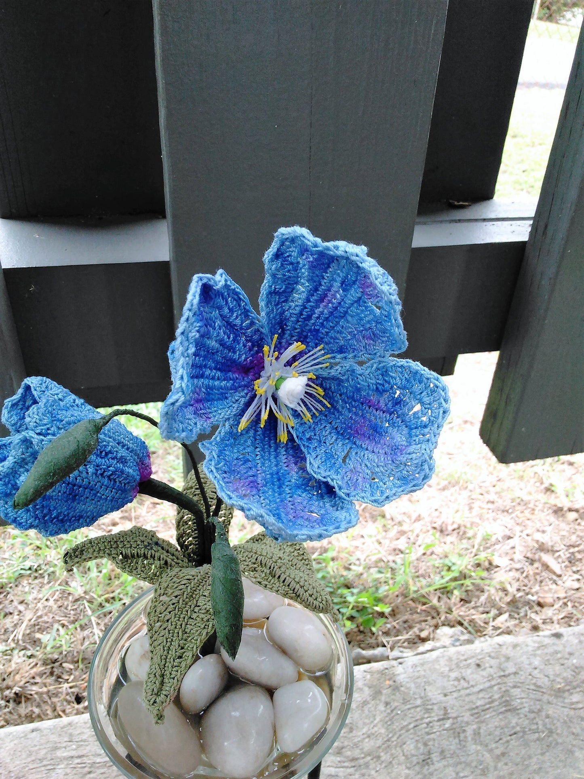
How far away does the blue crochet petal at (212, 357) sit from the point where this was shot? Round it.
Answer: 0.31 m.
Determine whether the crocheted blue flower at (303, 389) is positioned farther from the camera than the white pebble at (261, 661).
Answer: No.
Calculate the distance from the white pebble at (261, 661) to the crocheted blue flower at (303, 389). Round it.
Answer: 0.14 m.
what depth is the green crochet leaf at (175, 632) at
Round it.
Answer: 0.33 m.
camera-to-spot at (433, 589) minus camera-to-spot at (516, 233)? Round it.
Answer: 0.08 m.
